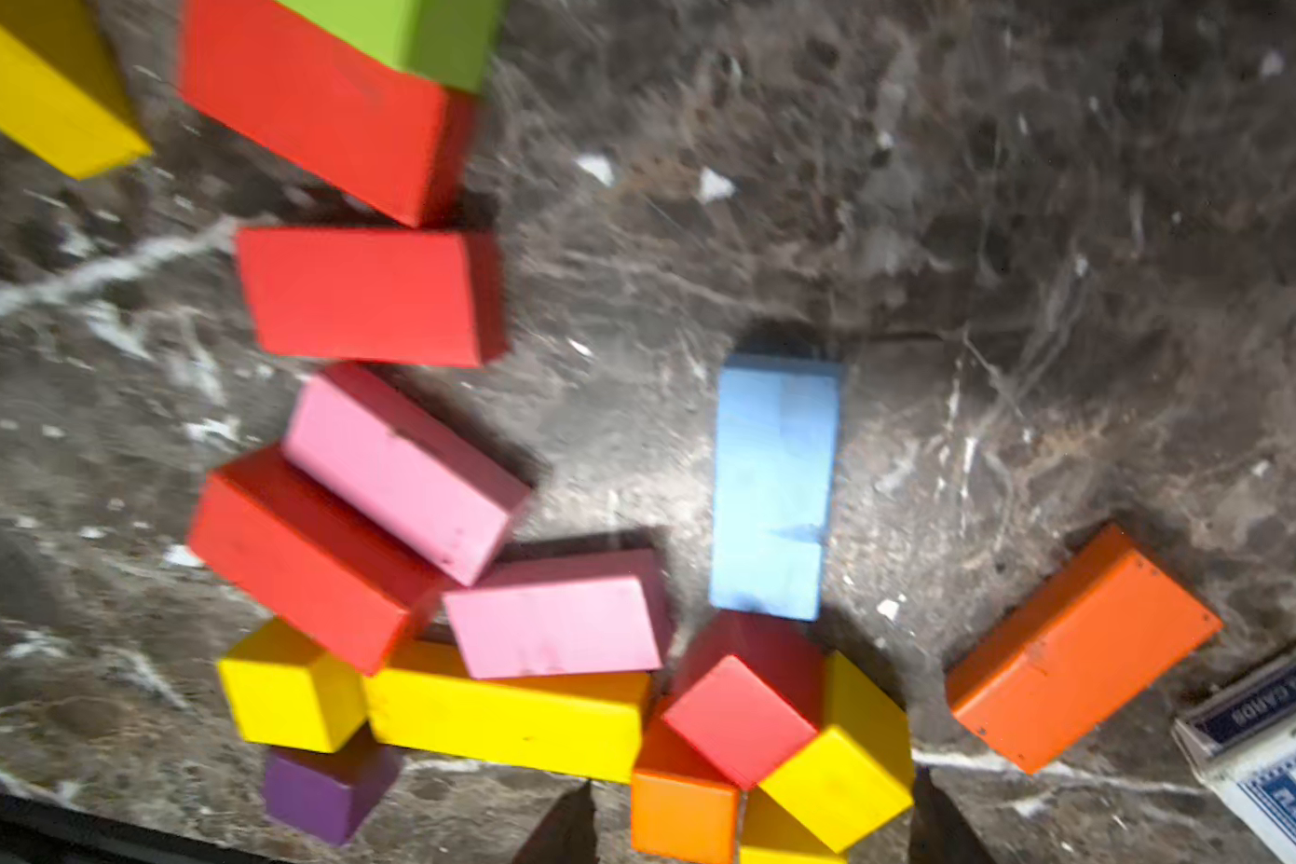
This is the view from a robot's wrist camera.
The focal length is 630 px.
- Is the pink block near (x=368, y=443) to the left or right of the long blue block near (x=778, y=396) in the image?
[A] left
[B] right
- A
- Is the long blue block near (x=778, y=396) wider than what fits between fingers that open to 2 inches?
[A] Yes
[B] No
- B
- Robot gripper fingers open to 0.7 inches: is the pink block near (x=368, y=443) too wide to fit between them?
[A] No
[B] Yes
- B
